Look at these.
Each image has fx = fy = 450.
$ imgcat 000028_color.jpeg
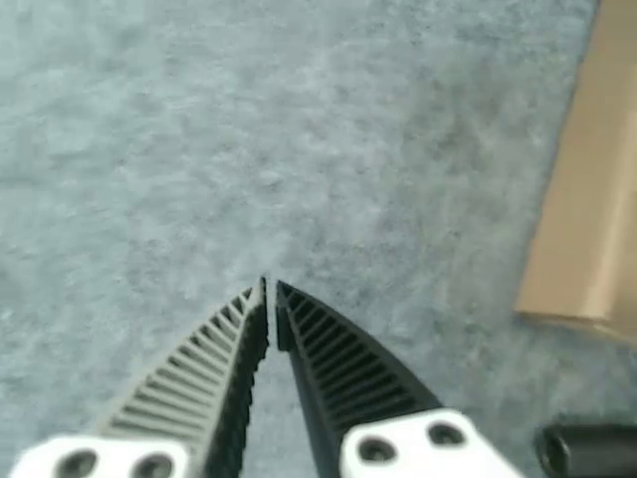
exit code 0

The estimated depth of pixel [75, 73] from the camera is 153 mm.
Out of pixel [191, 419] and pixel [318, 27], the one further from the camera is pixel [318, 27].
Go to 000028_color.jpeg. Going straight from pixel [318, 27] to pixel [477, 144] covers 70 mm.
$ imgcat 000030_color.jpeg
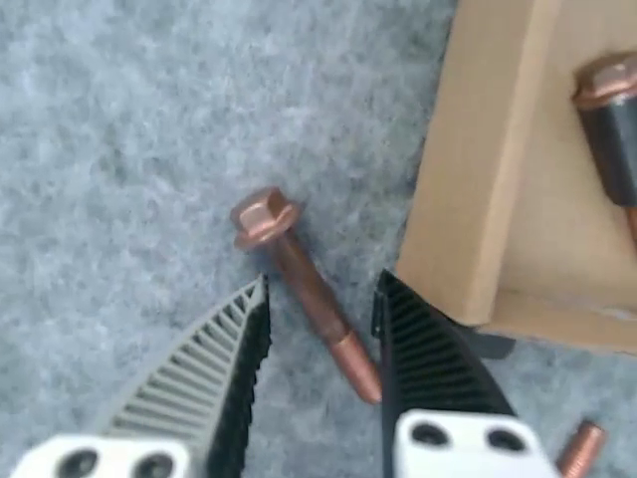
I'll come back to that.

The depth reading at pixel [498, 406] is 84 mm.
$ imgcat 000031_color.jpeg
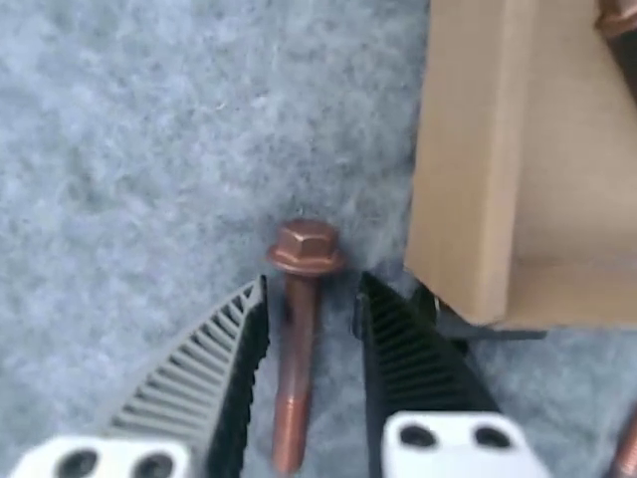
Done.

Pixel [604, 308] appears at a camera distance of 101 mm.
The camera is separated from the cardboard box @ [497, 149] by 86 mm.
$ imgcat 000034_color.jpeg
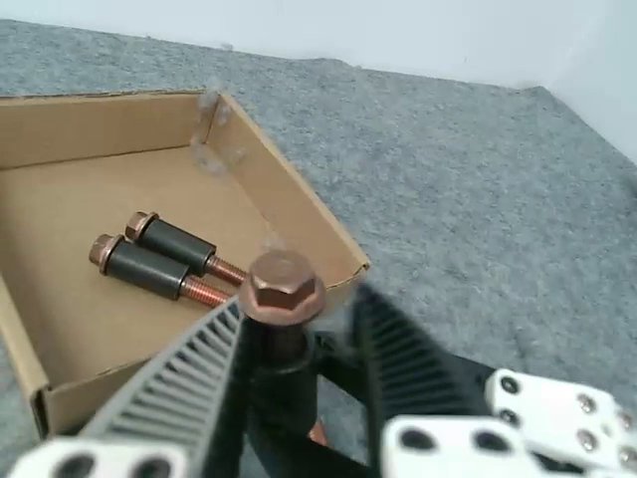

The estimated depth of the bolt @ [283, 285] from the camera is 112 mm.
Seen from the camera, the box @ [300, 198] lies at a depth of 287 mm.
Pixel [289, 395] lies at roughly 129 mm from the camera.
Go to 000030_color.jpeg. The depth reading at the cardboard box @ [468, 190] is 113 mm.
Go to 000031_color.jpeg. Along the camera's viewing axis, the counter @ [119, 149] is 117 mm out.
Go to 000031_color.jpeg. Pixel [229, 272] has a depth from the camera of 127 mm.
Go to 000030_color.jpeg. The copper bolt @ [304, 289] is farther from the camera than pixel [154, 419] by 50 mm.
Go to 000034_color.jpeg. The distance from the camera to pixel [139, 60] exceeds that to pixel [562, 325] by 67 mm.
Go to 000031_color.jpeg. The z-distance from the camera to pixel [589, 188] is 131 mm.
